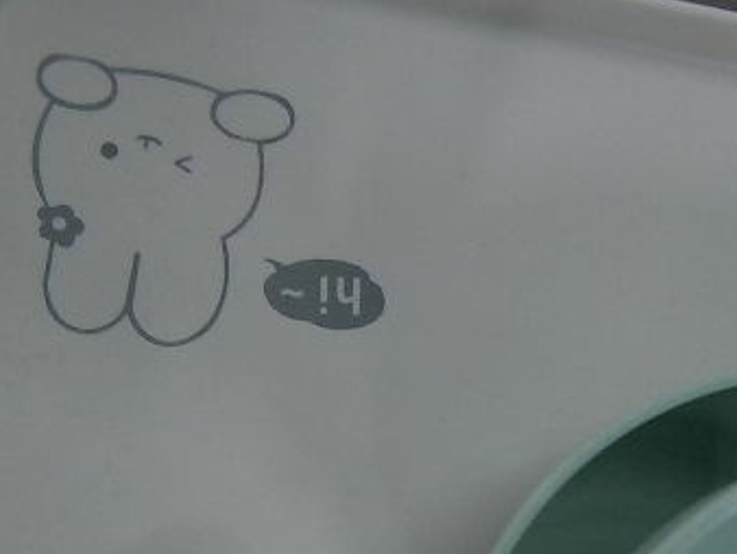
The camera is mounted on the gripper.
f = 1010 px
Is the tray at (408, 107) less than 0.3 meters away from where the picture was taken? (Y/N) Y
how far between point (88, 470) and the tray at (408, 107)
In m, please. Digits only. 0.11
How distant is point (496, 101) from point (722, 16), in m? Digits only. 0.06
